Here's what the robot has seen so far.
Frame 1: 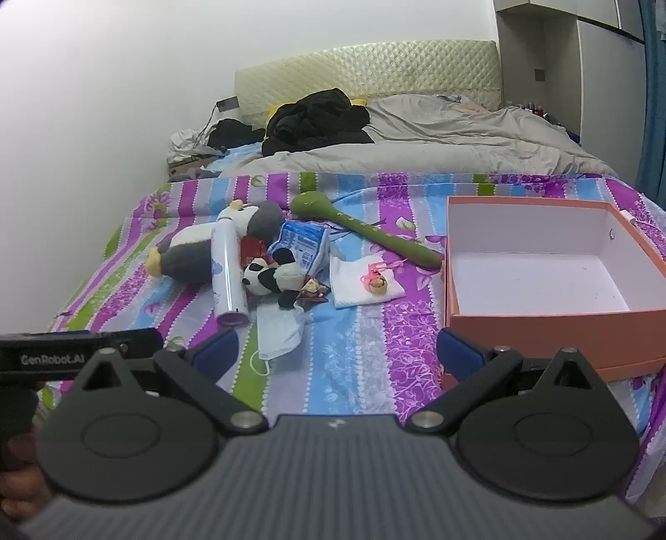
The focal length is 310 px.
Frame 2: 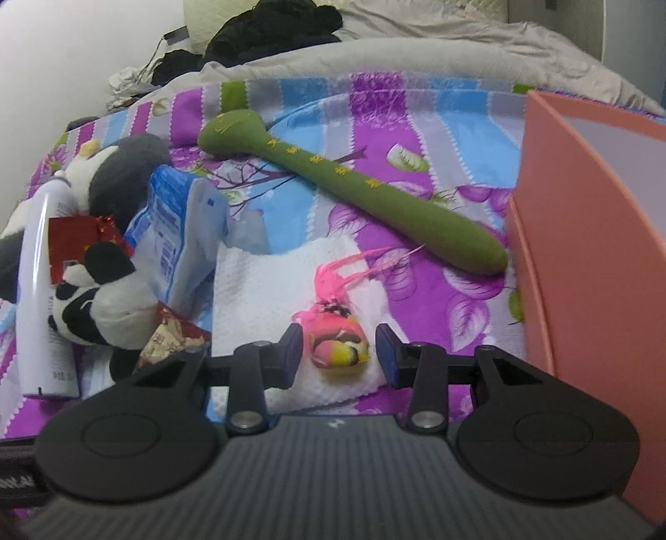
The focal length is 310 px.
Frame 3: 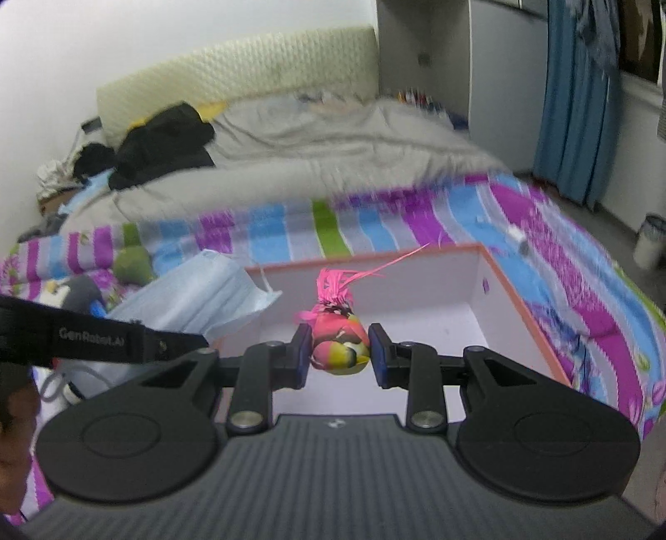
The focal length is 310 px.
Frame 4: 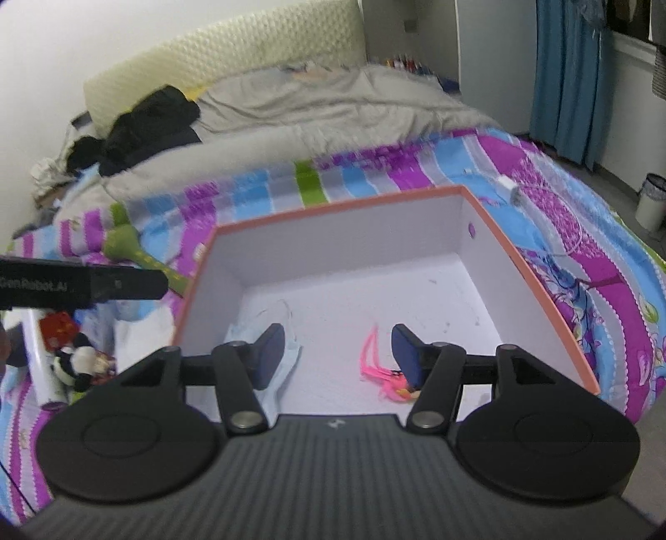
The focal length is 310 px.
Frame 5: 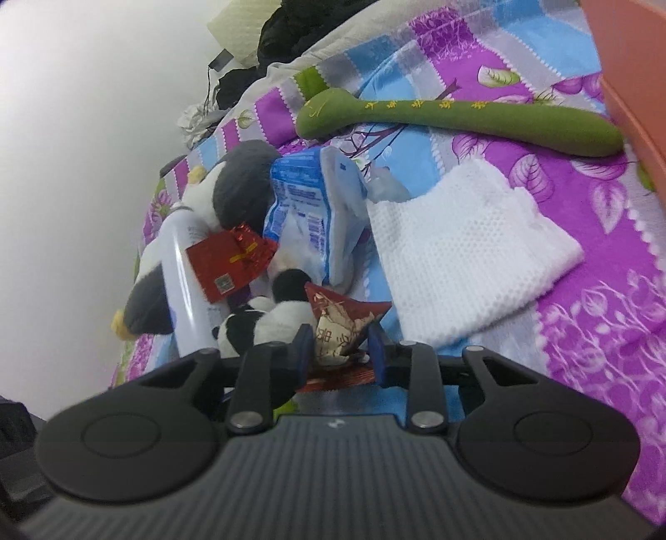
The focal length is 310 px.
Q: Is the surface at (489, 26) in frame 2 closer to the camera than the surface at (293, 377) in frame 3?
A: no
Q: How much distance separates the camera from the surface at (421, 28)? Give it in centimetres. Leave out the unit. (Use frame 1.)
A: 160.0
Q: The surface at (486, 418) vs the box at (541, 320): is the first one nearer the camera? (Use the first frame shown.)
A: yes
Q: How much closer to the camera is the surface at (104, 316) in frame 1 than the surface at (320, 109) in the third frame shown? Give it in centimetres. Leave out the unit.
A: 57.7
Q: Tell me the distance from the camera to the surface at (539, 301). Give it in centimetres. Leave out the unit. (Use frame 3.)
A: 43.2
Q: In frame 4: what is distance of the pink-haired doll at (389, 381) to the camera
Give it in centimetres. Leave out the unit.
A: 29.9
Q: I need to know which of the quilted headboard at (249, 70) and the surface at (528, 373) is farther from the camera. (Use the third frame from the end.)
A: quilted headboard at (249, 70)
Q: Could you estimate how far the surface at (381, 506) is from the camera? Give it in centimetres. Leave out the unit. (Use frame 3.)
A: 3.8
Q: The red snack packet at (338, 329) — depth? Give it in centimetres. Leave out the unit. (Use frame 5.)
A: 15.2
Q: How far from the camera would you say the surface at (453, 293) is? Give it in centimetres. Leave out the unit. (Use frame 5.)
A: 16.7
